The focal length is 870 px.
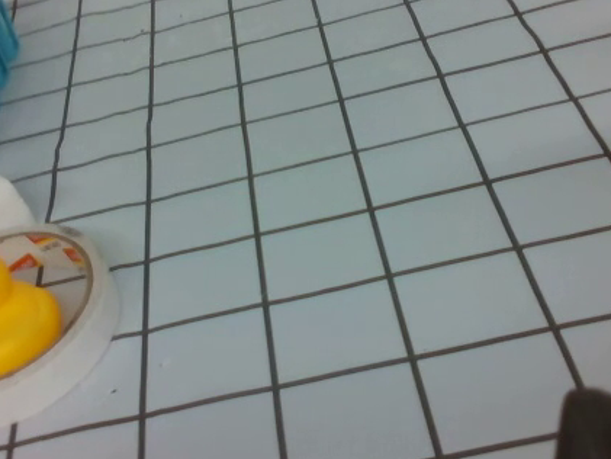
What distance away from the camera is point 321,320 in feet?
1.052

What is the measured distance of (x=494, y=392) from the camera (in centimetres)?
28.7

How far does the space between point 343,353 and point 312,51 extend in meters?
0.198

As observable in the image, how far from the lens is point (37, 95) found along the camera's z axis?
46.6cm

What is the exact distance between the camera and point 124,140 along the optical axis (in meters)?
0.423

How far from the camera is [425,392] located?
0.955 ft

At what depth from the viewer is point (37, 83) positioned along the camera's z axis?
47.5 centimetres

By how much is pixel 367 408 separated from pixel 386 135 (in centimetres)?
14.3

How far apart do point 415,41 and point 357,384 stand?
208 mm

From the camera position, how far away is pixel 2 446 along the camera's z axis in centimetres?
30.3

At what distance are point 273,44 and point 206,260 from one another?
158 mm

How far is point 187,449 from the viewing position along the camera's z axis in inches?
11.43

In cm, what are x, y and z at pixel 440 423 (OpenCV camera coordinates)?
(4.3, 6.1, 28.2)

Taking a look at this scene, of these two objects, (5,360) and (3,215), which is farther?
(3,215)

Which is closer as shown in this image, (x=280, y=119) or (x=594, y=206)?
(x=594, y=206)

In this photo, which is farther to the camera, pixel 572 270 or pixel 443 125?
pixel 443 125

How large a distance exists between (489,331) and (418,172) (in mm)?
90

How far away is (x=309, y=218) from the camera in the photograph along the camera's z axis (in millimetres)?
361

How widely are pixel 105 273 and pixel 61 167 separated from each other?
0.100 m

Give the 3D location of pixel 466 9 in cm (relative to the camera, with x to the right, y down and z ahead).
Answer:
(8.3, -11.3, 45.4)

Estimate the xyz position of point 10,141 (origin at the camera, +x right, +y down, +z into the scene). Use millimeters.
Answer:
(-150, -45, 438)
